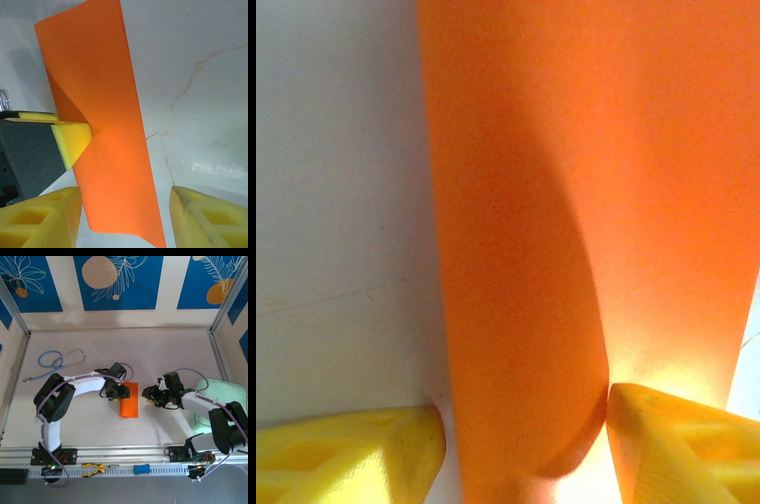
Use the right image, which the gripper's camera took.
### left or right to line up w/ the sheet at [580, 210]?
Right, I think.

